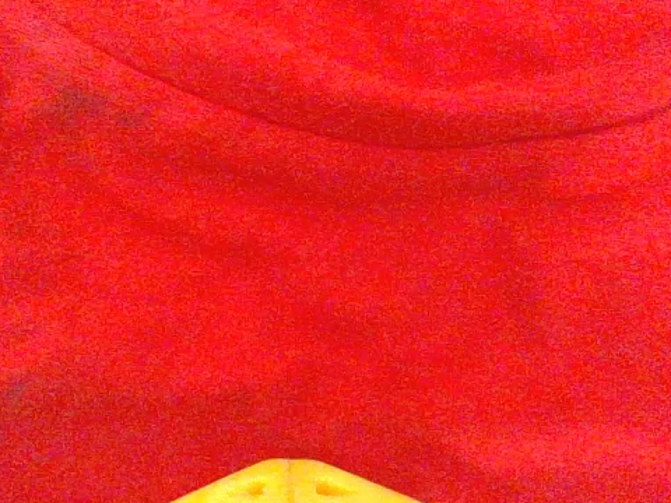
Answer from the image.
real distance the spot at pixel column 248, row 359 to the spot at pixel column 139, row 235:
35 mm
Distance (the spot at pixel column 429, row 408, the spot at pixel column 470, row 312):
23 mm
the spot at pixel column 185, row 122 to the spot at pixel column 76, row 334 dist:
51 mm
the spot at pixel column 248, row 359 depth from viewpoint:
115 mm
